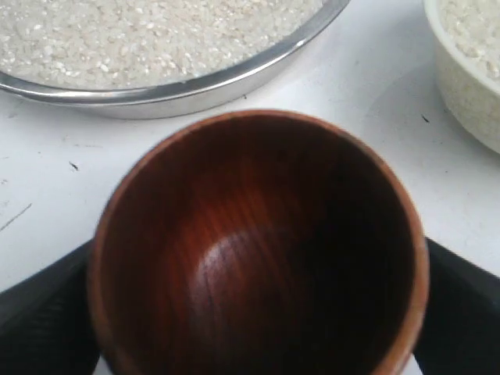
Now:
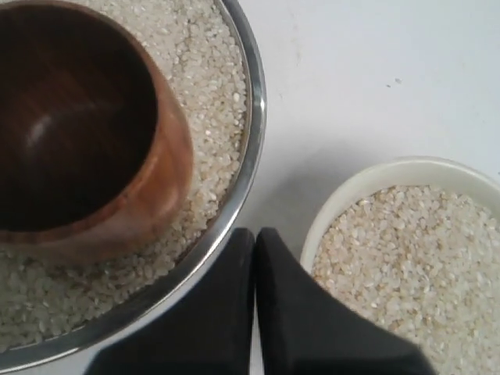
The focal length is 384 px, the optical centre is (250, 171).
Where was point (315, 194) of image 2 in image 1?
[427, 33]
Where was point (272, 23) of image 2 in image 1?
out of view
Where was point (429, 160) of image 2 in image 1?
out of view
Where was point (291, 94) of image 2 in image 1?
out of view
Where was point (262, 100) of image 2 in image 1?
out of view
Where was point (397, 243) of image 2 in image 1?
out of view
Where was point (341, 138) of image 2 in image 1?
out of view
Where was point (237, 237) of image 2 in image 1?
on the gripper
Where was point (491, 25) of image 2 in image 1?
out of view
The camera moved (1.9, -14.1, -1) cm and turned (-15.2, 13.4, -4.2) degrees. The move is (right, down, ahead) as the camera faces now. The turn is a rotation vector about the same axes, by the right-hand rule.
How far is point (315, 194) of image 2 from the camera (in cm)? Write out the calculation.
Match in image 1: (427, 33)
Lens distortion: small
With the camera's turn undone = (427, 33) rotated by (15.2, -13.4, 4.2) degrees = (356, -68)
Disparity in y = -68 - 194 = -262 px
Pixels from centre = -68 - 171 = -239 px
Depth = (focal length * move down - pixels from centre * move ahead) / disparity = (384 * (-14.1) - (-239) * (-1)) / (-262) = (-5414.4 - 239) / (-262) = -5653.4 / (-262) = 21.6 cm
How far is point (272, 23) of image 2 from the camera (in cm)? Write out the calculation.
Match in image 1: out of view, so can't triangulate
Estimated depth: about 24.2 cm
